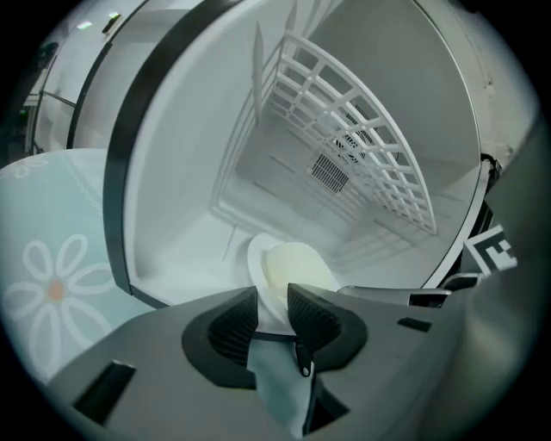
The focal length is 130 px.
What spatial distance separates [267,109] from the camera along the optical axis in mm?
164

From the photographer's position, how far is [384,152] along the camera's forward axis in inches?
4.23

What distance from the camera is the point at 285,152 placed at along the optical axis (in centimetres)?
22.4

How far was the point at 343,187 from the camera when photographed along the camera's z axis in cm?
26.8

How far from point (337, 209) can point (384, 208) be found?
0.428 feet

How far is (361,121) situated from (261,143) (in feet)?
0.54

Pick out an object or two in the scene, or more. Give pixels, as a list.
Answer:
- plate (293,263)
- white wire shelf (362,145)

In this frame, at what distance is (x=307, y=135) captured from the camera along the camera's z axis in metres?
0.21

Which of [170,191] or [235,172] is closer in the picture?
[170,191]

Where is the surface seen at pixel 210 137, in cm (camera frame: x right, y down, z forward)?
(-4.6, -5.9, 7.7)

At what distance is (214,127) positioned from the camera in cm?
7.4

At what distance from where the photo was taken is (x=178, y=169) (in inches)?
2.51

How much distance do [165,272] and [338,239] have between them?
350mm

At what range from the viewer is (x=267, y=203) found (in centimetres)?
25.9

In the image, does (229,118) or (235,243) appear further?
(235,243)

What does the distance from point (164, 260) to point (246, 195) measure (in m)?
0.18

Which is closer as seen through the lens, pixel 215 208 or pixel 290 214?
pixel 215 208

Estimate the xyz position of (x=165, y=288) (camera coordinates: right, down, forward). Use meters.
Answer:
(-0.088, 0.055, 0.078)
